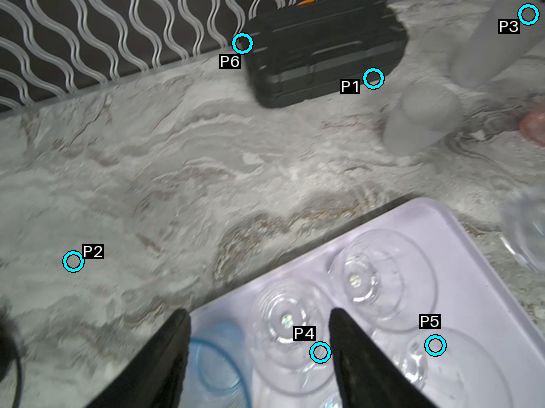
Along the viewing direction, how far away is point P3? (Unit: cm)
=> 31.2
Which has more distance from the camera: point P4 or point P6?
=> point P6
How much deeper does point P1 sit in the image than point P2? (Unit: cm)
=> 8.5
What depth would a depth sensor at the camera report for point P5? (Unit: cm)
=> 28.0
